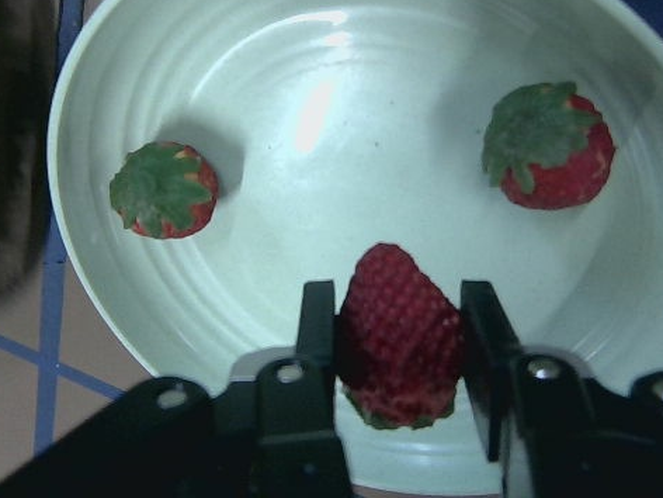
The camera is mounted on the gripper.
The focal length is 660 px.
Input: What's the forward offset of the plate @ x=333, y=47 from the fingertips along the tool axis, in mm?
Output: 30 mm
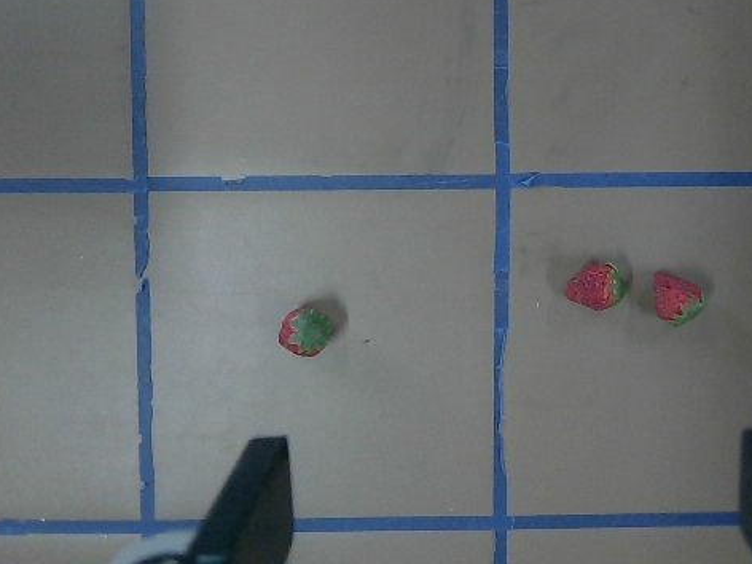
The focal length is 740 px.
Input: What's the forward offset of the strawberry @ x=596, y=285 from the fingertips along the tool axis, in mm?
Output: 318 mm
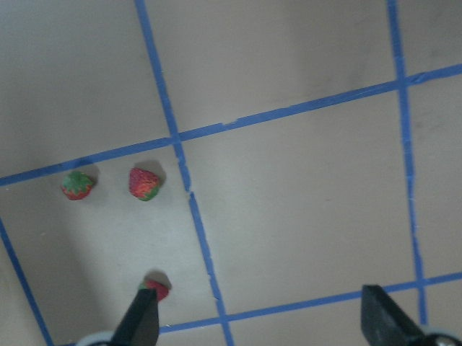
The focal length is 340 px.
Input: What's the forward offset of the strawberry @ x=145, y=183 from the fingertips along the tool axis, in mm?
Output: 198 mm
